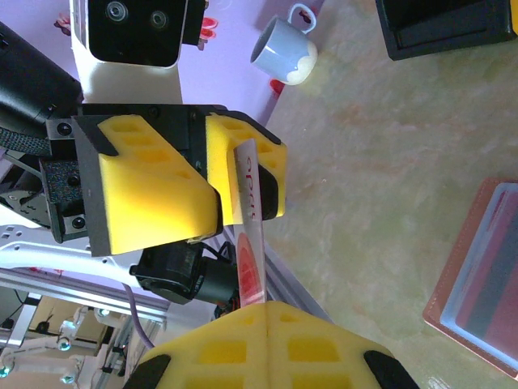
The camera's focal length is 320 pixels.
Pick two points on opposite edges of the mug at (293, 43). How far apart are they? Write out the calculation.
Actual span ≈ 11.0 cm
Edges: (266, 26), (316, 59)
Span in pixels = √((316 − 266)² + (59 − 26)²) = 60 px
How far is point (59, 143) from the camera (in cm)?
14.7
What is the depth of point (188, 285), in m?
0.410
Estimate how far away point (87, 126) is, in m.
0.114
